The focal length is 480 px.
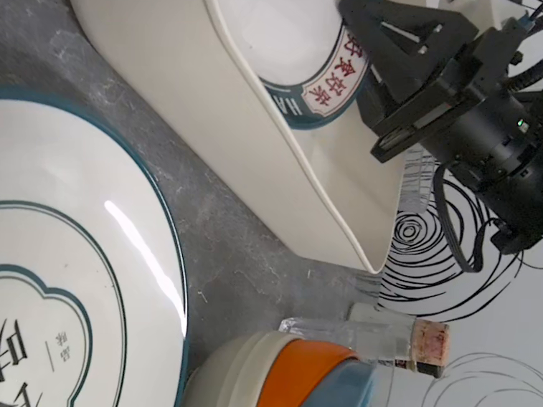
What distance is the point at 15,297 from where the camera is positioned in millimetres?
167

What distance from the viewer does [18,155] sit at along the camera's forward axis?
15.8 cm

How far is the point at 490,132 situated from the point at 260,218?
0.156m

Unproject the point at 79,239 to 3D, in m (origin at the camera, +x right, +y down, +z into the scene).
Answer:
(-0.082, 0.015, 0.194)

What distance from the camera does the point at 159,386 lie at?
9.20 inches

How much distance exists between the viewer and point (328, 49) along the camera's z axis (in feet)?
1.188

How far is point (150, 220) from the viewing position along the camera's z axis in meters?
0.220

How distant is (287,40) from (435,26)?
0.334ft

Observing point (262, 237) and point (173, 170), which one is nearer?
point (173, 170)

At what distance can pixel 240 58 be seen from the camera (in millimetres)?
184

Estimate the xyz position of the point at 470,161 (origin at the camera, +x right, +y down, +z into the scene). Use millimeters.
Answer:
(129, -24, 368)

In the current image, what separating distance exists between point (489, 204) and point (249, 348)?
0.686ft

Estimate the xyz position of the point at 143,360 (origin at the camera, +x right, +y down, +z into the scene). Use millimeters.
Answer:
(-65, 74, 230)

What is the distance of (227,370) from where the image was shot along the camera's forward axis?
0.902 feet

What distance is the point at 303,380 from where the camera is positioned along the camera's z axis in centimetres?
26.2

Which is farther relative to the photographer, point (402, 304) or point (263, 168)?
point (402, 304)

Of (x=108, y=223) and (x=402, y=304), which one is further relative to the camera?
(x=402, y=304)

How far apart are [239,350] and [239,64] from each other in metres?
0.164

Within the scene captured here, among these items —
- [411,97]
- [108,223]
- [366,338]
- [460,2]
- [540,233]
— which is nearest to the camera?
[108,223]

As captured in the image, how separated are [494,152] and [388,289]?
0.549m

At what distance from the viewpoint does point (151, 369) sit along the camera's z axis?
0.762ft

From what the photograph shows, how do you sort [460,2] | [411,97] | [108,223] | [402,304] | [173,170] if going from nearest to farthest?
[108,223] < [173,170] < [411,97] < [460,2] < [402,304]

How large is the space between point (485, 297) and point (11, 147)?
31.89 inches
